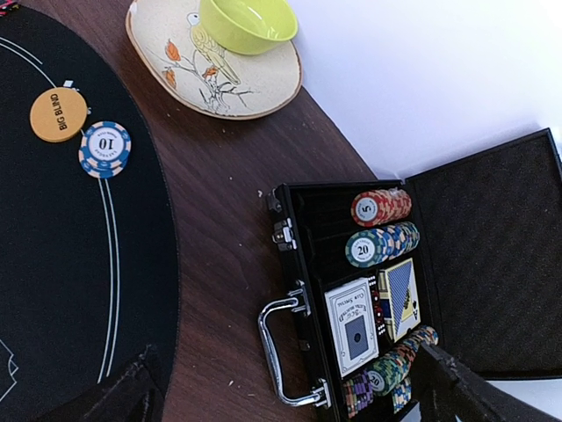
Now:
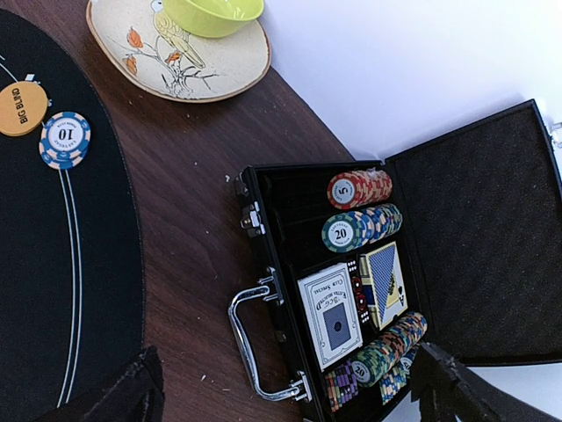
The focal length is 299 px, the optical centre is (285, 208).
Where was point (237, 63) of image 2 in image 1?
[270, 81]
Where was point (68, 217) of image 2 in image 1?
[108, 226]
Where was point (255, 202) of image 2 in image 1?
[287, 218]
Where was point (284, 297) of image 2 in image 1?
[312, 309]
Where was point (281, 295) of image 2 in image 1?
[308, 307]
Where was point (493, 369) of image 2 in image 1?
[498, 383]
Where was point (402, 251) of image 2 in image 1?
[418, 268]
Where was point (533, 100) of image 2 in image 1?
[548, 129]
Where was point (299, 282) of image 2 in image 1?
[326, 295]
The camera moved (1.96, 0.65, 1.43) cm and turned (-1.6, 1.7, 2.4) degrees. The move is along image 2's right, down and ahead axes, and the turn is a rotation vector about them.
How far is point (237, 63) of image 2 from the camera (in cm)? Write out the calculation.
Match in image 1: (270, 81)
Lens distortion: too large to triangulate
Depth ≈ 28.6 cm
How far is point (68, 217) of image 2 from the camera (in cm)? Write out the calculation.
Match in image 1: (108, 226)
Lens distortion: too large to triangulate
Depth ≈ 17.3 cm
